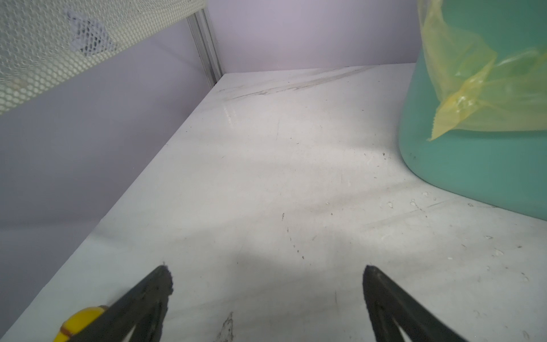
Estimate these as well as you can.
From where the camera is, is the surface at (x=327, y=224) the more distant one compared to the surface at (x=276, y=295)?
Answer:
yep
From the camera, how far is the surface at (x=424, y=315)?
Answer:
6.5cm
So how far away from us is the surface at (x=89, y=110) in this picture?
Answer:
24.3cm
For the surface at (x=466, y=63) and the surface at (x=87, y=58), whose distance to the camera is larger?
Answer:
the surface at (x=87, y=58)
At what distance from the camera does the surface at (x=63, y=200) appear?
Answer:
22.2cm
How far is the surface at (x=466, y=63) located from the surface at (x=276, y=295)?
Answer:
17.2cm
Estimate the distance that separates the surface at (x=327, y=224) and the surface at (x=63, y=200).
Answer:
29.4cm
